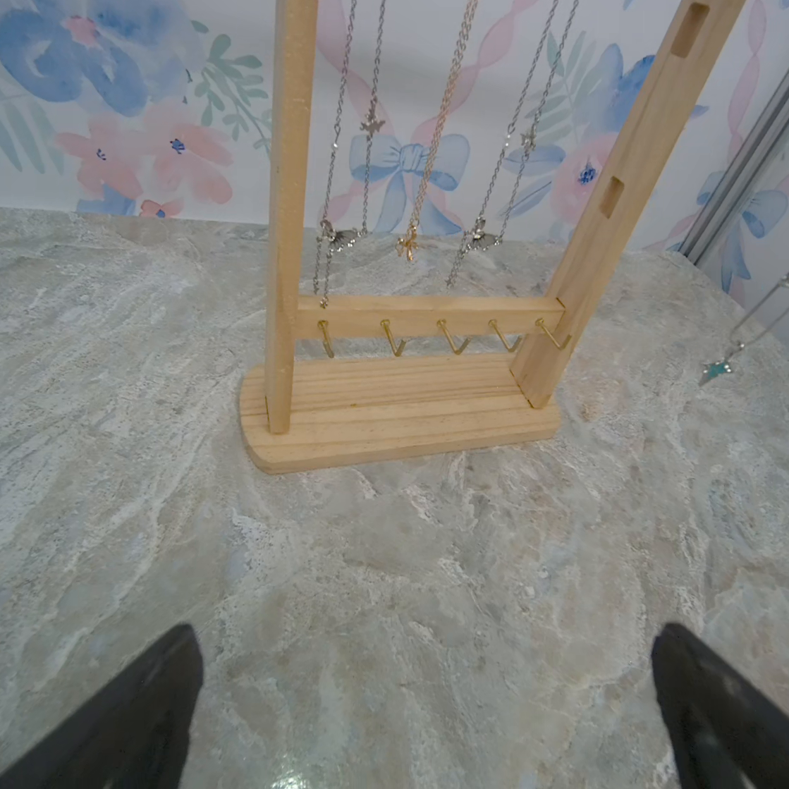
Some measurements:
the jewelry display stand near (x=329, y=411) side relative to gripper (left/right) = left
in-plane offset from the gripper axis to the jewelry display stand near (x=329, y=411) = left by 7.2 cm, down by 8.7 cm
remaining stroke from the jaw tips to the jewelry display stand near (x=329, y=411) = 22.7 cm
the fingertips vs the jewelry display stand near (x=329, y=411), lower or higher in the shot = lower
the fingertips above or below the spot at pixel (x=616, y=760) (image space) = above
